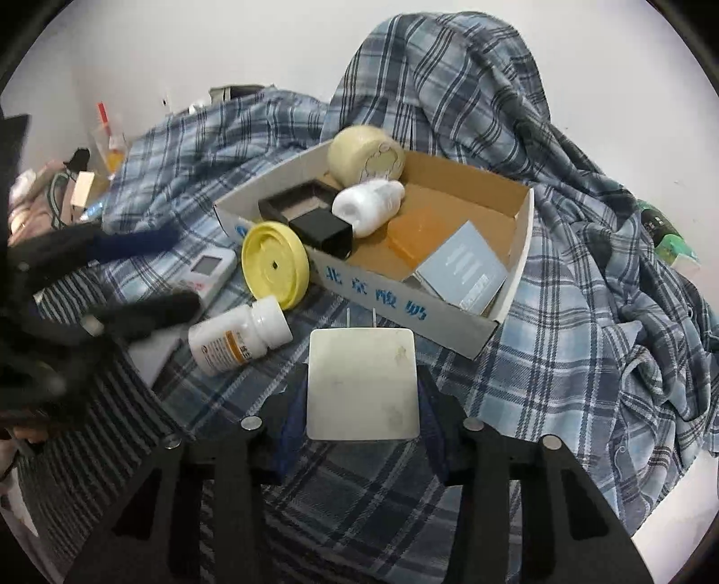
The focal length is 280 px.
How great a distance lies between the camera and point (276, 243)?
166 millimetres

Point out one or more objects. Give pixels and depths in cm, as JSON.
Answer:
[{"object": "grey card", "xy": [463, 267], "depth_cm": 15.6}, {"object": "white cardboard box", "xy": [454, 321], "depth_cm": 13.7}, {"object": "white square charger", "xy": [363, 384], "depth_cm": 10.6}, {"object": "orange block", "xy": [420, 236], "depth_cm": 20.3}, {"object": "white pill bottle", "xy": [238, 339], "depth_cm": 13.7}, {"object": "yellow lid", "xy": [275, 265], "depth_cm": 17.7}]

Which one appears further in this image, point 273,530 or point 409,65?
point 409,65

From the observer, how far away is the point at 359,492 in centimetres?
10.9

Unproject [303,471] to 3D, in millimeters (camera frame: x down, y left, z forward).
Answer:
(86, 27, 116)

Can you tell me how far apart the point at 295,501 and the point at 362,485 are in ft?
0.112

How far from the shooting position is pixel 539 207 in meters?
0.238

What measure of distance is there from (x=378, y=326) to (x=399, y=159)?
0.173 m

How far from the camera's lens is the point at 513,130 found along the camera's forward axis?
24.1cm

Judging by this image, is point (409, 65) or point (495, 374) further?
point (409, 65)

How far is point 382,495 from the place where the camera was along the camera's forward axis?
107mm

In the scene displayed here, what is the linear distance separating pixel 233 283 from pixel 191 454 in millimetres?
161

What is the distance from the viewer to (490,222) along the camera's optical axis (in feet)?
0.787

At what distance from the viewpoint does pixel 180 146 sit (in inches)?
12.55

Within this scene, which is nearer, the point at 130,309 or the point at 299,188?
the point at 130,309

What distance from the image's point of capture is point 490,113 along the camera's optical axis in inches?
9.03

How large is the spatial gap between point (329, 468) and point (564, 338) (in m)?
0.168

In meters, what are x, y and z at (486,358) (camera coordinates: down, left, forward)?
(0.036, -0.079, 0.153)
